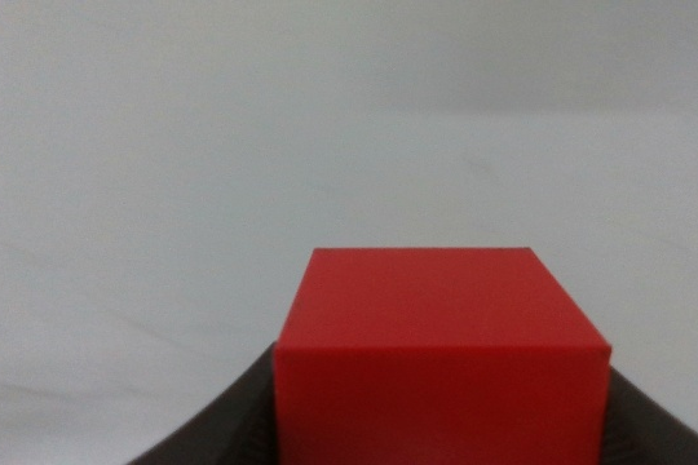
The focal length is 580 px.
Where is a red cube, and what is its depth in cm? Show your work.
Position in the image: (438, 349)
Edge pixels: (274, 356), (609, 356)
Apparent span = 609 − 274 = 335 px
Actual span ≈ 6.0 cm
Distance from the camera = focal length × actual span ÷ apparent span = 580 × 6.0 ÷ 335 = 10.4 cm
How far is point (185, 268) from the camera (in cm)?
22.7
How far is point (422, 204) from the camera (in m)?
0.227
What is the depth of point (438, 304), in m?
0.118
